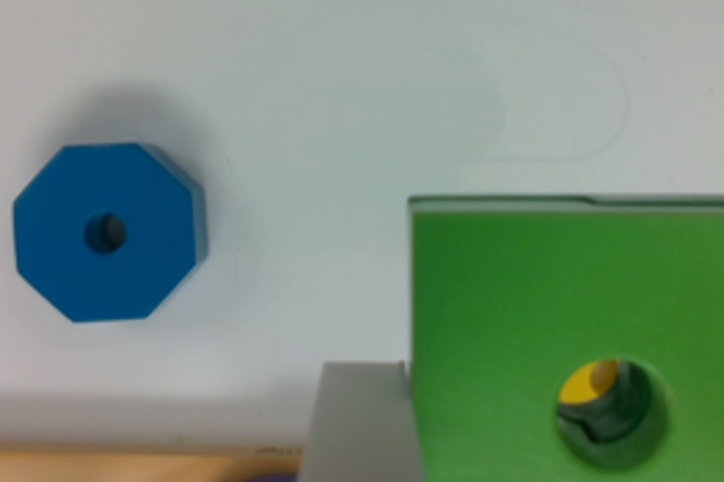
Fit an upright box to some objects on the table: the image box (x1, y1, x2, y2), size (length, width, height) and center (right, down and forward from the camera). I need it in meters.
blue octagonal block: [14, 143, 206, 322]; [0.071, 0.068, 0.028]; [-0.100, -0.006, 0.352] m

